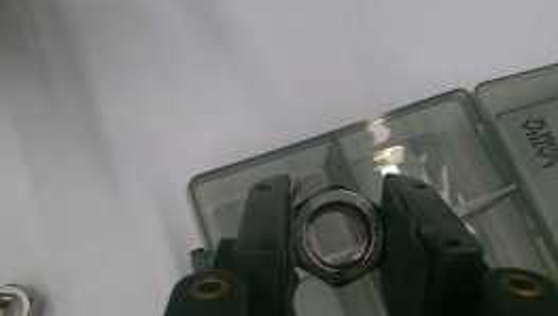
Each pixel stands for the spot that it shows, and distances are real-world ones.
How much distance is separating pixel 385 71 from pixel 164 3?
0.130m

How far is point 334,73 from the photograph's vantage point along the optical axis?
25.4cm

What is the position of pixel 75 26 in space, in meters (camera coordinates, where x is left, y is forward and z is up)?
(0.112, 0.262, 0.072)

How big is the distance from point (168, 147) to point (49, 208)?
64 millimetres

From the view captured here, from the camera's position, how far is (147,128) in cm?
24.2

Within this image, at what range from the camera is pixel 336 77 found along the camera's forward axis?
0.830 feet

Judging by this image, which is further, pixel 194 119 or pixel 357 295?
pixel 194 119

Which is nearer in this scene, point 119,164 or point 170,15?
point 119,164

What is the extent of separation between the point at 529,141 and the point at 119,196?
203 millimetres

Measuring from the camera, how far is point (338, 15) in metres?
0.267

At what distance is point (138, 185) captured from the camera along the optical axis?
0.758 feet

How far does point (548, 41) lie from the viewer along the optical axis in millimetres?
263

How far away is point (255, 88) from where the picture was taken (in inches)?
9.86

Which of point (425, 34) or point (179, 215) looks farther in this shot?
point (425, 34)

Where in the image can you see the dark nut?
[338,236]

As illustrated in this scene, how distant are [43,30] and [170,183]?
0.116m

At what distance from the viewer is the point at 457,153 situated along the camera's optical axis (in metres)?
0.236

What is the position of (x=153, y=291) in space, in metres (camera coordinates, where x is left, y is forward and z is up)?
(0.058, 0.214, -0.062)
